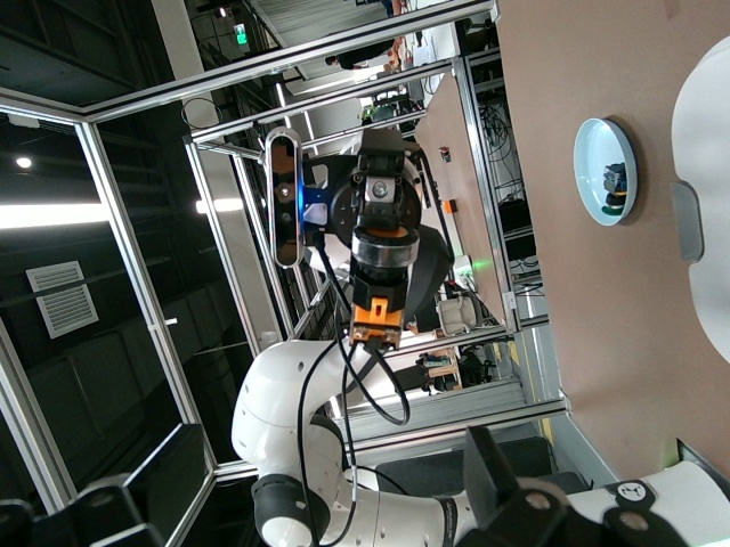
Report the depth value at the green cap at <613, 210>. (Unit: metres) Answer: That's 0.723 m.
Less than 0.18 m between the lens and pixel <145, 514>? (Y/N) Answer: Y
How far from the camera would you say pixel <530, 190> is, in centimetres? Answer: Around 118.8 cm.
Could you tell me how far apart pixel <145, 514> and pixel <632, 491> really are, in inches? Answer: I get 30.5 in.
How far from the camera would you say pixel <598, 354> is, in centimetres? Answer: I'd estimate 100.2 cm.
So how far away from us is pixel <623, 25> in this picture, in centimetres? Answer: I'd estimate 61.7 cm.
